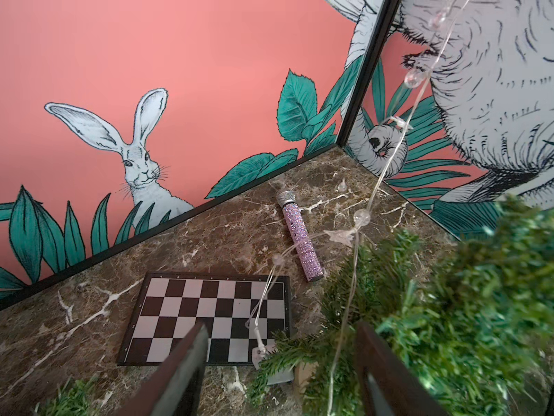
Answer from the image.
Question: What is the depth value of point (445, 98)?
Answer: 58.8 cm

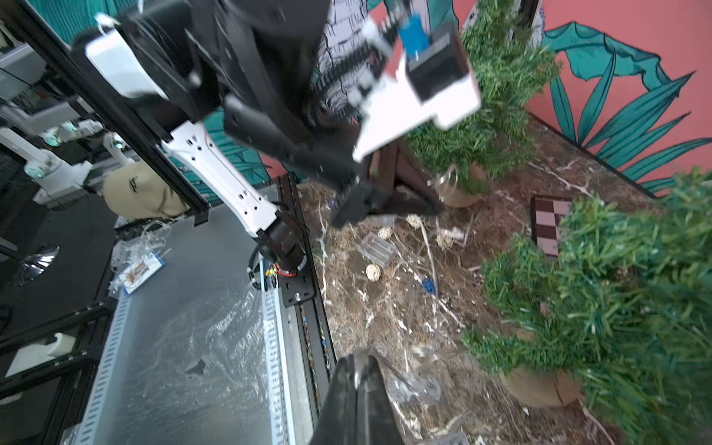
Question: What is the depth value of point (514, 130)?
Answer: 39.8 cm

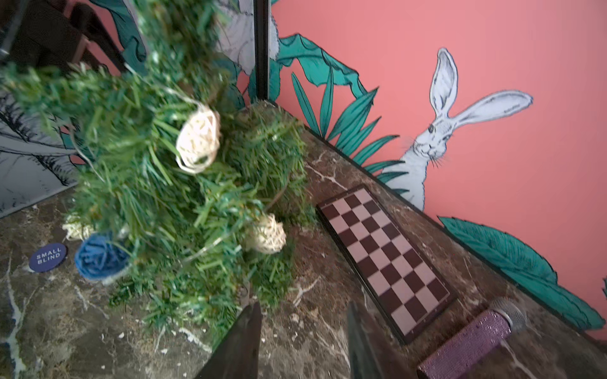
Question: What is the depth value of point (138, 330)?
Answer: 32.5 cm

